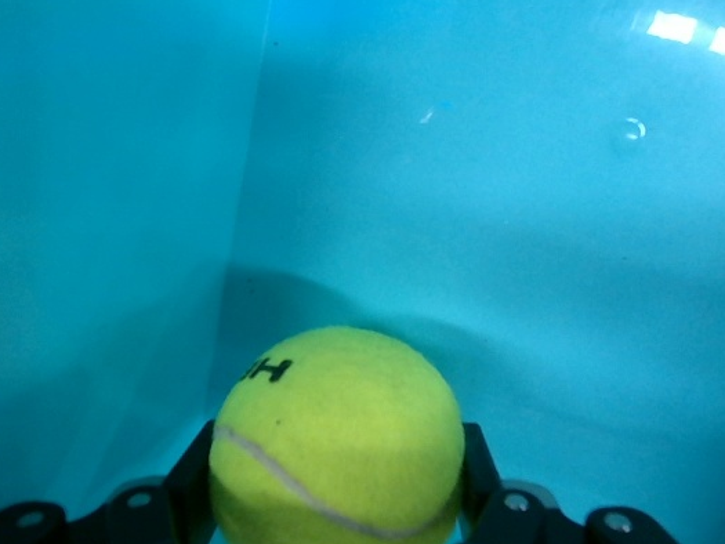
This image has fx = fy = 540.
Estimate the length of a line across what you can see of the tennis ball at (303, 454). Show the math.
Actual size ≈ 5.9 cm
Endpoints: (210, 454), (463, 454)
Size in pixels = 463 − 210 = 253 px
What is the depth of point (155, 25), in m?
0.111
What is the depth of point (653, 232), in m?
0.162
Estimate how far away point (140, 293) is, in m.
0.135
